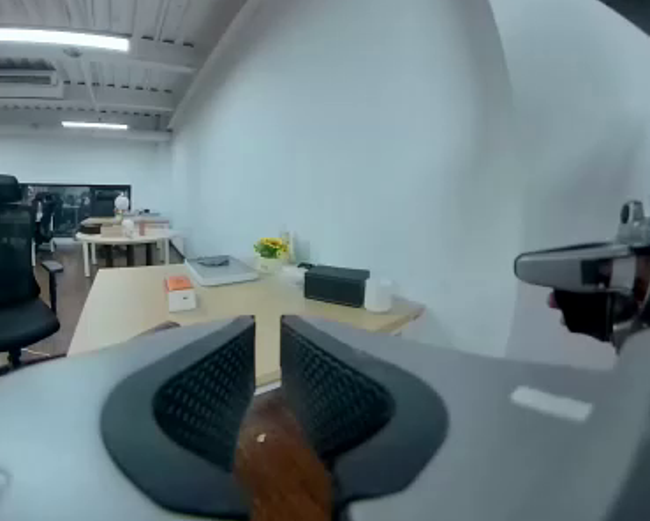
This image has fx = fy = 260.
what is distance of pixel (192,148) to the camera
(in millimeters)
2906

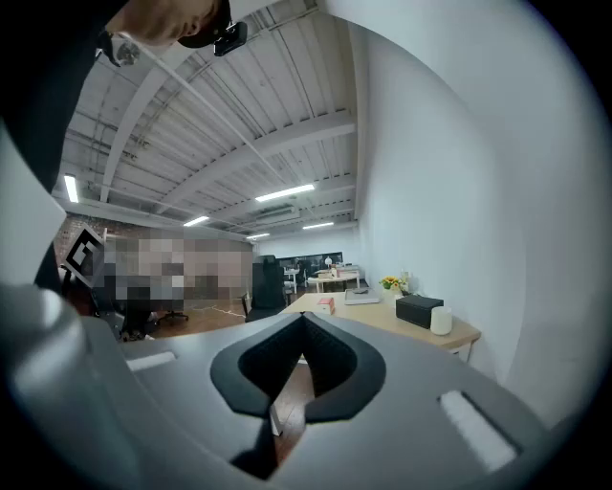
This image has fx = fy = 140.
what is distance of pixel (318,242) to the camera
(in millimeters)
5156

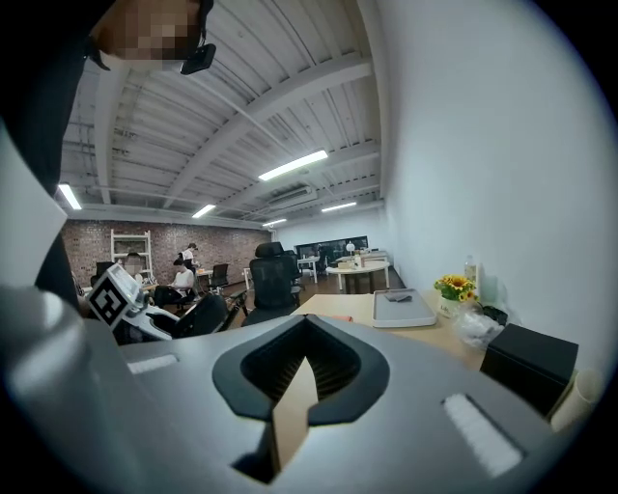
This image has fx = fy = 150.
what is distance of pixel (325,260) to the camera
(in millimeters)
4844

